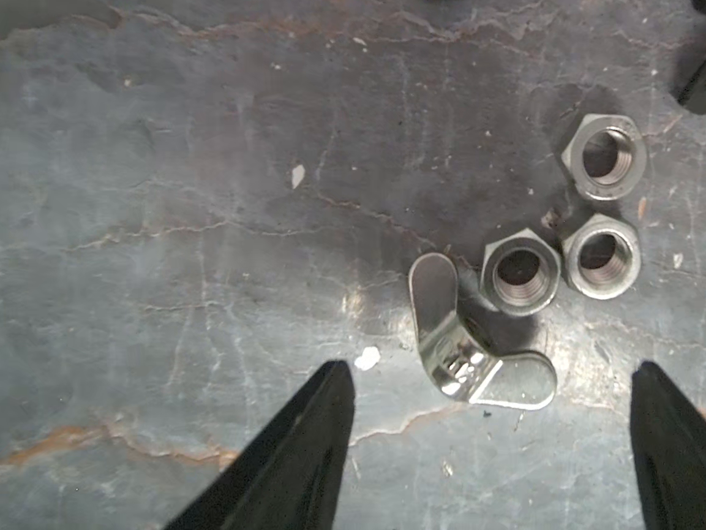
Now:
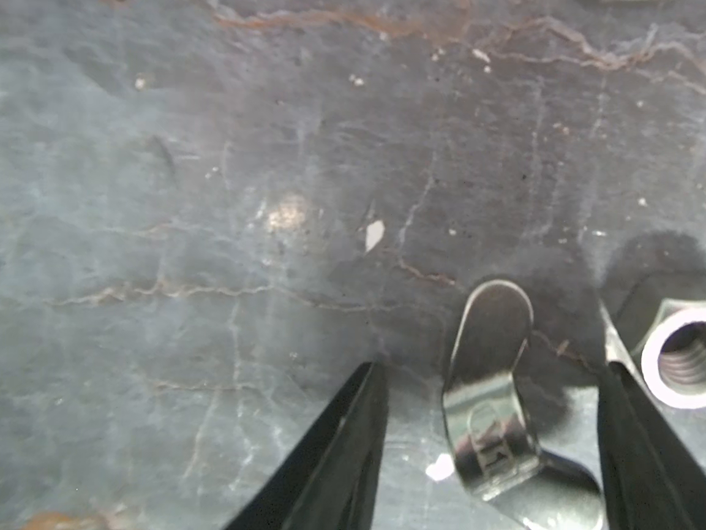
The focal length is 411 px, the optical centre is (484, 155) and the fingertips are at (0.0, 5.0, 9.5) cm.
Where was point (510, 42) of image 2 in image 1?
[378, 30]
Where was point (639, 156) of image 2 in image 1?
[480, 100]
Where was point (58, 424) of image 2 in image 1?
[70, 349]
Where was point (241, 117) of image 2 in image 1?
[198, 100]
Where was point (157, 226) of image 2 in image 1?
[141, 184]
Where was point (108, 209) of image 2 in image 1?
[106, 175]
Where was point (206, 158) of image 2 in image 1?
[175, 130]
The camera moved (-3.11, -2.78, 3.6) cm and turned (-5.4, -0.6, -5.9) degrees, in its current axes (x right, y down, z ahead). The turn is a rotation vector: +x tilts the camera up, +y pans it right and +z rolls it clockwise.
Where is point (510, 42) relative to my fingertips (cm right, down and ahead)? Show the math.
Same point in image 1: (378, 30)
Lens distortion: small
With the camera's turn undone = (378, 30) rotated by (5.4, 0.6, 5.9) degrees = (395, -24)
Disparity in x = 395 − 510 = -115 px
Pixels from centre = 395 − 484 = -89 px
Depth = (focal length × move right − pixels from centre × move ahead) / disparity = (411 × (-3.11) − (-89) × 3.6) / (-115) = (-1278.21 − (-320.4)) / (-115) = -957.81 / (-115) = 8.3 cm
Right of the camera ≈ 0.5 cm
Down from the camera ≈ -2.1 cm
Offset = (right, down, depth) − fingertips = (0.5, -2.1, 8.3) − (0.0, 5.0, 9.5) = (0.5, -7.1, -1.2) cm
Is that point where the fingertips would close? no
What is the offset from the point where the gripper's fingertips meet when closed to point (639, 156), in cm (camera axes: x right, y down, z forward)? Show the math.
Same point in image 1: (480, 100)
Lens distortion: small
With the camera's turn undone = (480, 100) rotated by (5.4, 0.6, 5.9) degrees = (492, 60)
Disparity in x = 492 − 639 = -147 px
Pixels from centre = 492 − 484 = 8 px
Depth = (focal length × move right − pixels from centre × move ahead) / disparity = (411 × (-3.11) − 8 × 3.6) / (-147) = (-1278.21 − 28.8) / (-147) = -1307.01 / (-147) = 8.9 cm
Right of the camera = (x − centre x) × depth / focal length = (639 − 484) × 8.9 / 411 = 3.4 cm
Down from the camera = (y − centre y) × depth / focal length = (156 − 155) × 8.9 / 411 = 0.0 cm
Offset = (right, down, depth) − fingertips = (3.4, 0.0, 8.9) − (0.0, 5.0, 9.5) = (3.4, -5.0, -0.6) cm
Is that point where the fingertips would close? no
